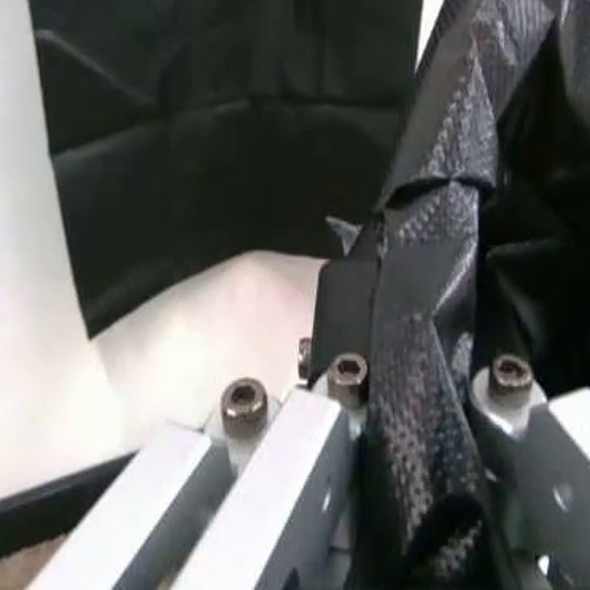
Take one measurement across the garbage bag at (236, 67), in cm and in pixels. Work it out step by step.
Physical size ≈ 28.3 cm
Endpoints: (45, 99), (416, 37)
Size in the image = √((416 − 45)² + (99 − 37)²) = 376 px
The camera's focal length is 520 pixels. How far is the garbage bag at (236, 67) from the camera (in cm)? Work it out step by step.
Depth = focal length × physical size / size in the image = 520 × 28.3 / 376 = 39.1 cm
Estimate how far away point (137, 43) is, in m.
0.361
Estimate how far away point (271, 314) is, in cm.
54.8
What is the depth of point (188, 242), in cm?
44.6
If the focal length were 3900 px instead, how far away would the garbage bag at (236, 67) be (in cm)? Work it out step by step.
Depth = focal length × physical size / size in the image = 3900 × 28.3 / 376 = 293.5 cm
